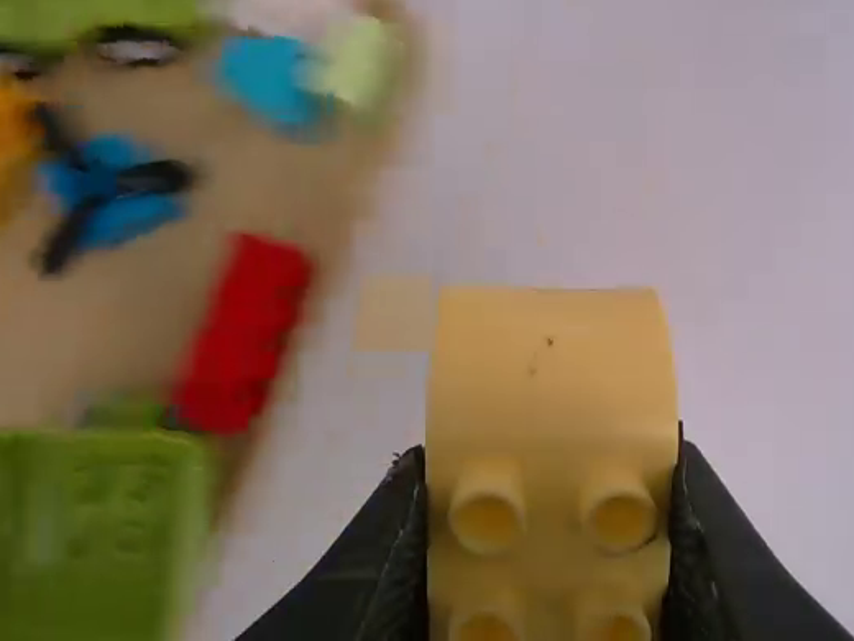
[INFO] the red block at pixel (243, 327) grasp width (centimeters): 2.9
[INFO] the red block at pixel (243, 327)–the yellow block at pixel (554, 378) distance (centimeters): 17.1
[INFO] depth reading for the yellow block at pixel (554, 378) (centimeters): 8.1
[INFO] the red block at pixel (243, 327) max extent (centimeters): 6.8
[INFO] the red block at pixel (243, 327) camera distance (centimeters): 21.9
